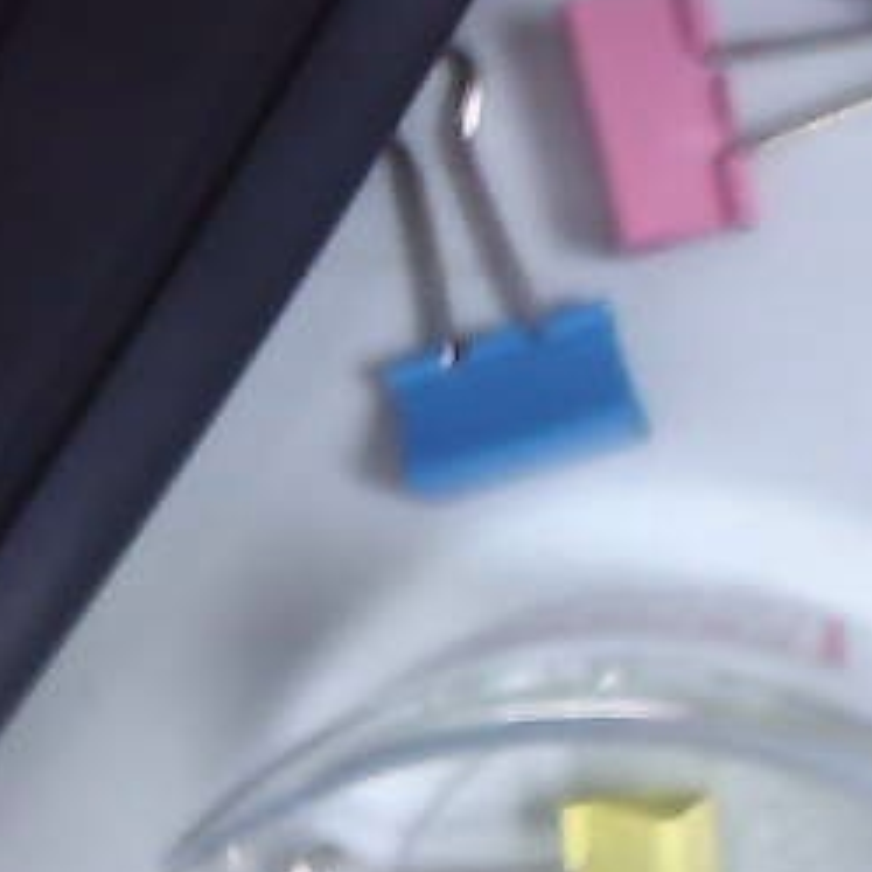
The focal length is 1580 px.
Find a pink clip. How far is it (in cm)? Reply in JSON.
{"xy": [642, 47], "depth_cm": 16.1}
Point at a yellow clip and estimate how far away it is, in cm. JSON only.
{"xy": [635, 852], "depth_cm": 16.7}
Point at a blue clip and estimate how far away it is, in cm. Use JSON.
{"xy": [520, 397], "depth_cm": 16.5}
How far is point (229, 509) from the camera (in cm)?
17.4
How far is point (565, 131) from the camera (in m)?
0.17
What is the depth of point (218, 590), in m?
0.17
